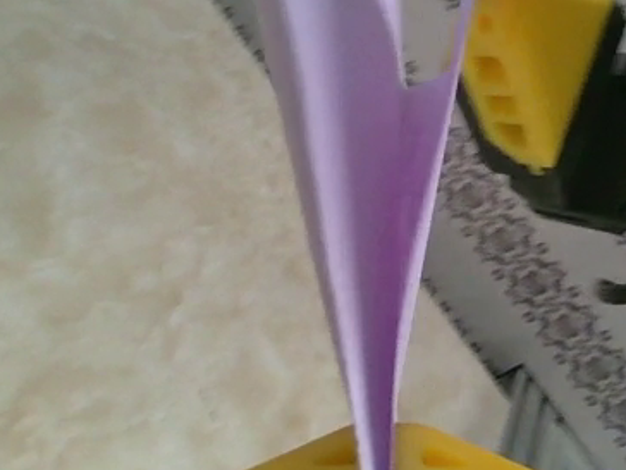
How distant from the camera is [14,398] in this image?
34.1 cm

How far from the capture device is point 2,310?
360 mm

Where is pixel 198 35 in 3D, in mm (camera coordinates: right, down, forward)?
(-105, -186, 636)

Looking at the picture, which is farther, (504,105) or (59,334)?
(59,334)

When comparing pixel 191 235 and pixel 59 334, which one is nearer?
pixel 59 334

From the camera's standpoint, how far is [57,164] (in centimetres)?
43.5

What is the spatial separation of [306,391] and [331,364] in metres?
0.042

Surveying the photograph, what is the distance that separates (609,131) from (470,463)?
0.491ft

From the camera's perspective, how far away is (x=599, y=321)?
2.310ft

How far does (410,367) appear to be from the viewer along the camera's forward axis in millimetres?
598

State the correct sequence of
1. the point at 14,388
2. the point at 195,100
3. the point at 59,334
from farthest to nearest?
the point at 195,100 → the point at 59,334 → the point at 14,388

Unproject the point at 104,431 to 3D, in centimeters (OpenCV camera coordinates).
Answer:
(-10.7, 10.1, 36.3)

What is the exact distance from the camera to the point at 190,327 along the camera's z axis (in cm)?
44.3

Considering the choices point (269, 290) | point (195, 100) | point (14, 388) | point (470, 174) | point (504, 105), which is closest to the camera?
point (504, 105)

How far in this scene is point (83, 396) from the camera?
0.366m

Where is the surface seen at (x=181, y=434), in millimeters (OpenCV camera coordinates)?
(-74, 113, 396)

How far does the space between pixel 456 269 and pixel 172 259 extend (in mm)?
388

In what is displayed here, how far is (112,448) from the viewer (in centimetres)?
36.2

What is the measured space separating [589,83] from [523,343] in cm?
60.7

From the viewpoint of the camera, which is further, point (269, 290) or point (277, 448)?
point (269, 290)

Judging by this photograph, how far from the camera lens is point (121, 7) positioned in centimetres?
57.0

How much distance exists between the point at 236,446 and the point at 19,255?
165 mm

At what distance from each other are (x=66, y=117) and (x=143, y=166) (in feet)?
0.195
